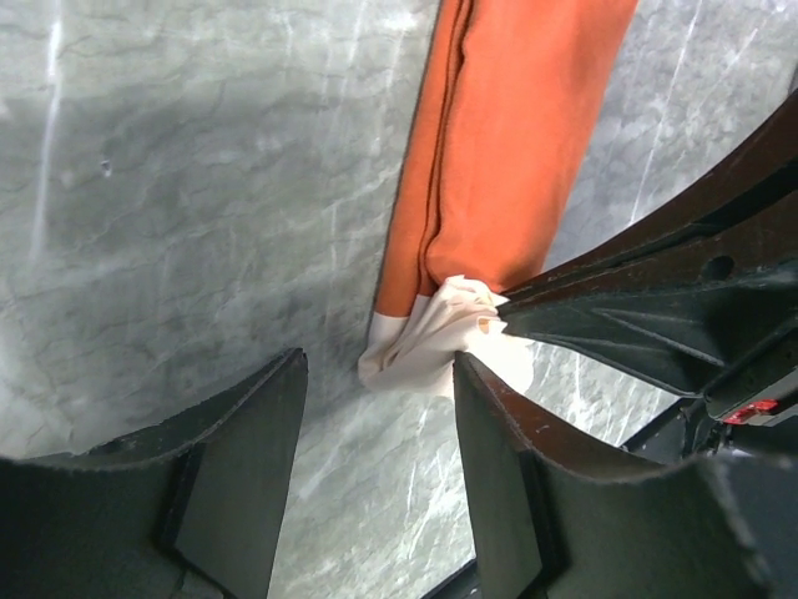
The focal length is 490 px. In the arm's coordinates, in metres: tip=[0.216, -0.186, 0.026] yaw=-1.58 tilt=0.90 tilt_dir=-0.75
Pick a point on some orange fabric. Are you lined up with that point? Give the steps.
Orange fabric: pixel (519, 69)
Where the gripper would land if it went straight down: (343, 344)
Error right in the image ≈ 0.064 m
Error up in the image ≈ 0.092 m
Image right, in the arm's axes = (cos(yaw), sin(yaw)) = (cos(-1.58), sin(-1.58)) = (-0.009, -1.000)
Image up, in the arm's axes = (-sin(yaw), cos(yaw)) = (1.000, -0.009)
Move = error right × image right + error up × image up = 0.064 × (-0.009, -1.000) + 0.092 × (1.000, -0.009) = (0.091, -0.065) m
Target = tip + move = (0.216, -0.186) + (0.091, -0.065) = (0.307, -0.251) m
Distance to move = √(0.091² + (-0.065)²) = 0.112 m
Lined up (within 0.02 m)? 0.112 ≥ 0.02, so no
